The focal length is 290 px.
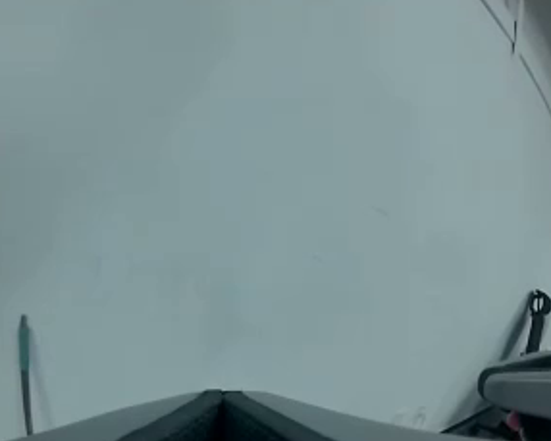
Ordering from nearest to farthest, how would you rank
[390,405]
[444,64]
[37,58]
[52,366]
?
[37,58]
[52,366]
[444,64]
[390,405]

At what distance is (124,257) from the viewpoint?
49.7 cm

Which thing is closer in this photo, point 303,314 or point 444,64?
point 303,314

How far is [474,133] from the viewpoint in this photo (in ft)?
3.08

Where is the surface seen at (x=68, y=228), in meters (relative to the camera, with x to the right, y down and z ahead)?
(-0.366, 0.007, 0.437)

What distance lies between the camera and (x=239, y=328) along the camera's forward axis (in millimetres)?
650

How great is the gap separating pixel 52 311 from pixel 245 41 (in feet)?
2.14

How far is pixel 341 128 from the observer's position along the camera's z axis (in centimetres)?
67.6

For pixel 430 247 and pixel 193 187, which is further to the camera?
pixel 430 247

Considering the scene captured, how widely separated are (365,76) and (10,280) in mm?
883

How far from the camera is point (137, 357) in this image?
541mm

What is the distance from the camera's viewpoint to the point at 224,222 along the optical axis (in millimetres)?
585

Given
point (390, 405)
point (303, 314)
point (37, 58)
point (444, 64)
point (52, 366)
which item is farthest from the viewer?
point (390, 405)

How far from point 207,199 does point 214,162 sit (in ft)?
0.24

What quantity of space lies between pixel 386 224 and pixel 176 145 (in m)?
0.58

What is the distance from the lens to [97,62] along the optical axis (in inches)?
16.33

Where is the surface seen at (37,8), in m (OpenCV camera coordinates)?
(-0.380, -0.382, 0.341)

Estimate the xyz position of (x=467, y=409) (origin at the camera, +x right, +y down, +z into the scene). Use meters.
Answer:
(1.363, 1.222, 1.629)

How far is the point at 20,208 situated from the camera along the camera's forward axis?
0.39 metres

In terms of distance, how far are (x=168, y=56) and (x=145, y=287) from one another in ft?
1.46

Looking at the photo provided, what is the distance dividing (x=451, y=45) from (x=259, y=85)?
0.70 m

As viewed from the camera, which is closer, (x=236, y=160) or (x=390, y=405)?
(x=236, y=160)

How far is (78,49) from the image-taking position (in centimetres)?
39.3
